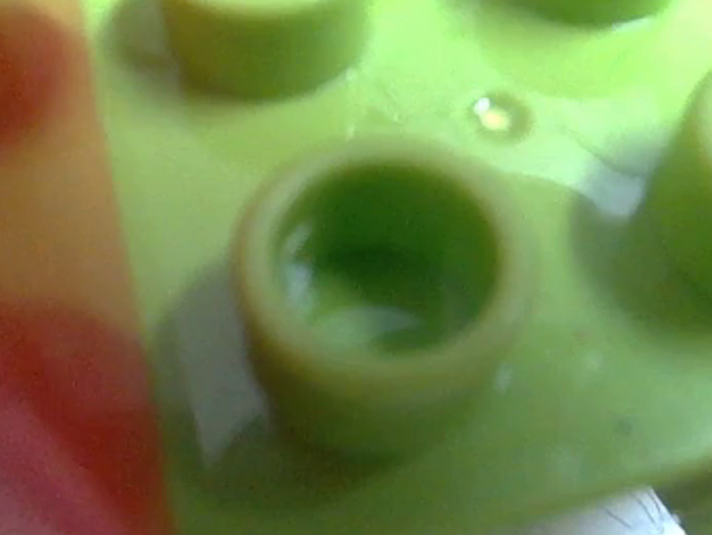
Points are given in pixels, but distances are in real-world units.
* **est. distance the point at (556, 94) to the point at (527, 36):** 0.6 centimeters
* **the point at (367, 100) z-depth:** 5.7 centimeters
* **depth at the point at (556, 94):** 5.8 centimeters
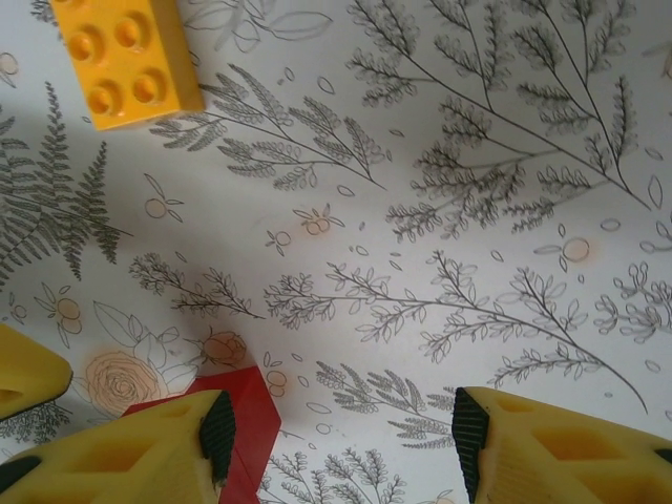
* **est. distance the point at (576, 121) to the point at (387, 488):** 17.5 centimeters
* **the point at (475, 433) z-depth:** 8.2 centimeters
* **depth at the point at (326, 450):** 18.9 centimeters
